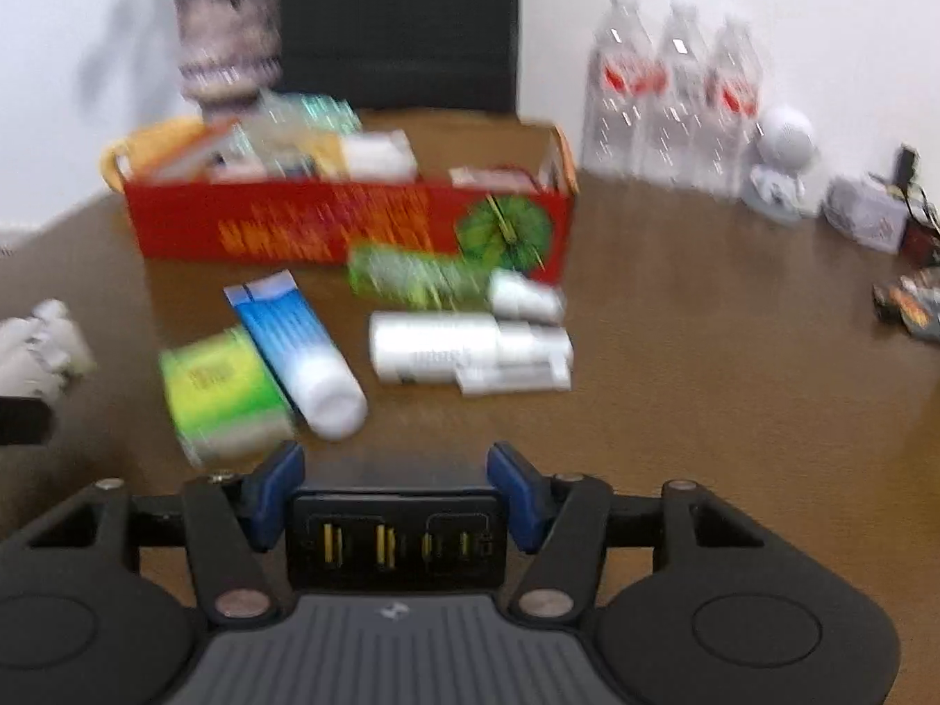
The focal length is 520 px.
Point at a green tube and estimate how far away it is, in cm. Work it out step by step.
Pixel: (416, 273)
Endpoints: (346, 269), (488, 290)
Size in pixels = √((488 − 346)² + (290 − 269)²) = 144 px
Actual size ≈ 8.6 cm
Depth = focal length × actual size / size in pixels = 520 × 8.6 / 144 = 31.1 cm
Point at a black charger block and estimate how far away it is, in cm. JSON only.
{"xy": [392, 544], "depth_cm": 10.0}
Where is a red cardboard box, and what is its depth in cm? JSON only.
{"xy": [326, 231], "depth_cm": 33.2}
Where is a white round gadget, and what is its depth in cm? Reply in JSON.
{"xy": [781, 162], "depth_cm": 44.7}
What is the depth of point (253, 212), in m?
0.333
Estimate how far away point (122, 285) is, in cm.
34.7
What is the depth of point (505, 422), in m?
0.227
